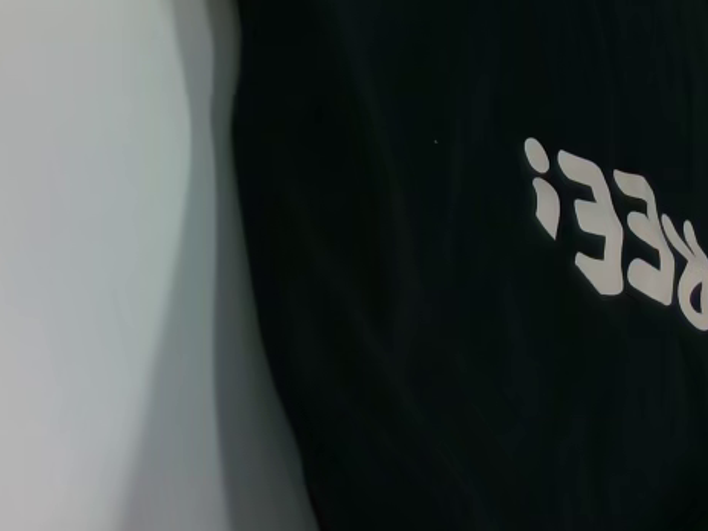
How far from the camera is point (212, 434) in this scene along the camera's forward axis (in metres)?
0.193

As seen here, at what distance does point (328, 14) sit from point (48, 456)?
11.8 cm

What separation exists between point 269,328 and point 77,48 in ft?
0.237

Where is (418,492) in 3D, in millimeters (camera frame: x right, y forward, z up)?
(14, 200, -49)

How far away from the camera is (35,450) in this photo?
0.536 ft

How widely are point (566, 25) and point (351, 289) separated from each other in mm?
199

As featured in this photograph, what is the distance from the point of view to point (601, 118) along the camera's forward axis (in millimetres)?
366

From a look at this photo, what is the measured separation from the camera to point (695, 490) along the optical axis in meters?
0.335

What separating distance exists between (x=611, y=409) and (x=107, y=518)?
7.43 inches

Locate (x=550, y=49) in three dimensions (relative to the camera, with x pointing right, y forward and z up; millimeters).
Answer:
(73, 350, 80)

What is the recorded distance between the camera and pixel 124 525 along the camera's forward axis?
0.172 m

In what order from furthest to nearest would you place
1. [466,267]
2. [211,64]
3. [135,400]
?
[466,267] → [211,64] → [135,400]

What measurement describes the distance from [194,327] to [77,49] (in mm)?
63

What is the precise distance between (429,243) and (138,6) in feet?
0.314

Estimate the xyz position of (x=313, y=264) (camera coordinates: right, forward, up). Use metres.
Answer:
(-0.009, 0.209, 0.000)

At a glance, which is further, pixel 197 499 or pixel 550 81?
pixel 550 81

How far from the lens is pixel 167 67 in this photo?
0.212 m

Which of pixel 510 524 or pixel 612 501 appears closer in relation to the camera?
pixel 510 524

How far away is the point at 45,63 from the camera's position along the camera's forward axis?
0.615 feet

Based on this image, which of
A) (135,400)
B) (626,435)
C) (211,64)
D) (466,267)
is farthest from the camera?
(626,435)

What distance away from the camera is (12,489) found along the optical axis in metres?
0.158

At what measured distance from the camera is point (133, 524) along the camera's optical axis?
173 mm

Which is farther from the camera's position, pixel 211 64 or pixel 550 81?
pixel 550 81
